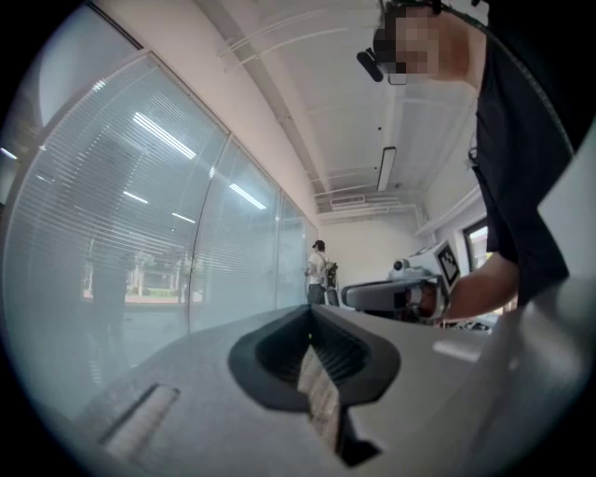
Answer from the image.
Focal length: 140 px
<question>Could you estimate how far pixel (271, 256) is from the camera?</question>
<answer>163 cm</answer>
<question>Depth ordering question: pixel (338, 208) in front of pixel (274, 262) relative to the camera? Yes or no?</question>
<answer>no</answer>
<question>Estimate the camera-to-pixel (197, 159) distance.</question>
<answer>81 cm</answer>
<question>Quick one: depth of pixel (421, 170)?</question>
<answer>237 cm</answer>
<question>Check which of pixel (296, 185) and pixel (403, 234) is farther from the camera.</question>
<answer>pixel (403, 234)</answer>
